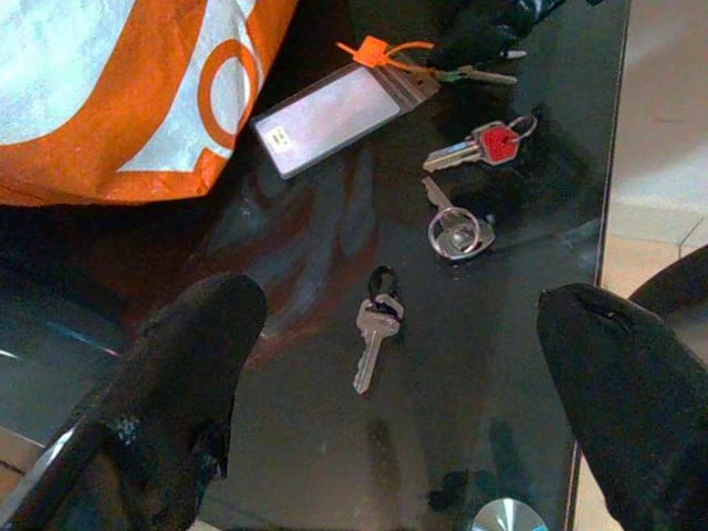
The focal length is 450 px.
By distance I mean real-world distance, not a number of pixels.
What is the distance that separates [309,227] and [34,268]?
0.178 meters

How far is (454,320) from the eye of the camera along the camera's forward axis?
8.68 inches

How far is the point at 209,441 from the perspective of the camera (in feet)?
0.237

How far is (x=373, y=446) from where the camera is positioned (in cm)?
20.5

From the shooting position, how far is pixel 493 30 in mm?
220

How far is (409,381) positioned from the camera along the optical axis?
0.700 ft

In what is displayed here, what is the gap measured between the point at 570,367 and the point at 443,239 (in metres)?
0.151

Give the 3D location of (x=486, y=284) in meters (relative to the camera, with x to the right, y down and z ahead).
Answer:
(0.064, 0.009, 0.224)

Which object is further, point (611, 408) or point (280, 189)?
point (280, 189)

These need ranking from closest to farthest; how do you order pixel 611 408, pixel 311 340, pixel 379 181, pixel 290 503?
pixel 611 408 → pixel 290 503 → pixel 311 340 → pixel 379 181

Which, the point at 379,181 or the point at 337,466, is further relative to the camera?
the point at 379,181

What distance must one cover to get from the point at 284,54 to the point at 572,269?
23.9 cm

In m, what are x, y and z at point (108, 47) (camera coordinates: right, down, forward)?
(-0.108, -0.095, 0.194)

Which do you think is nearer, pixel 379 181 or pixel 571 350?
pixel 571 350

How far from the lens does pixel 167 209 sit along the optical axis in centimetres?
28.2

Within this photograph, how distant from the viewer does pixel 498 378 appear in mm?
206

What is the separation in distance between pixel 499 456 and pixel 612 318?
13.8cm

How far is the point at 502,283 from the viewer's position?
0.732 ft

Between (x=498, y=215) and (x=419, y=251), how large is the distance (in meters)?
0.046

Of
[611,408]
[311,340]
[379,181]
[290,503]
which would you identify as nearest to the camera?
[611,408]

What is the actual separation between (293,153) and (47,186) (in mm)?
131

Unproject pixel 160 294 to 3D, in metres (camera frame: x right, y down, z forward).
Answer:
(-0.113, 0.016, 0.259)

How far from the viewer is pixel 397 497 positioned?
0.195m
